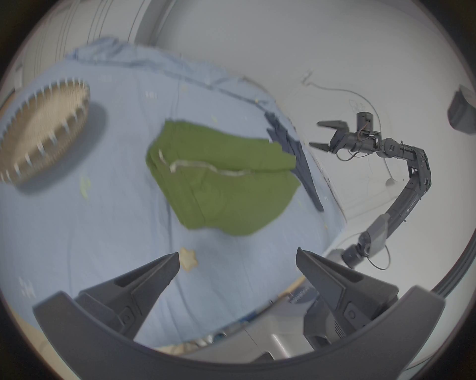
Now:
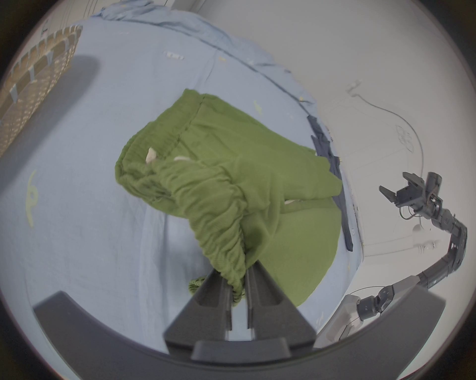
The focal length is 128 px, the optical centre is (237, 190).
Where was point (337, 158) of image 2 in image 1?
[298, 142]
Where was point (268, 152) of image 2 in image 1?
[219, 144]
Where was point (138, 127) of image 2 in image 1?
[146, 143]
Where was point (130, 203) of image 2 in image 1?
[150, 177]
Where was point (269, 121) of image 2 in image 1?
[224, 125]
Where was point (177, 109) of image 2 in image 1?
[165, 132]
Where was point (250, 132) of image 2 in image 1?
[208, 136]
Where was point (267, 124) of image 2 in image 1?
[223, 128]
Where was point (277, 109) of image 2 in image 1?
[231, 115]
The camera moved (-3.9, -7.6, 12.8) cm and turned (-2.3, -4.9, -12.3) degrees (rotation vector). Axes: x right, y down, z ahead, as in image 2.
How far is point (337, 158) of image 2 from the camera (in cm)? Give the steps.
Match in image 1: (298, 142)
Lens distortion: too large to triangulate
Depth ≈ 64.9 cm
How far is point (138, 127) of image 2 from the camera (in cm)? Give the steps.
Match in image 1: (146, 143)
Lens distortion: too large to triangulate
Depth ≈ 11.3 cm
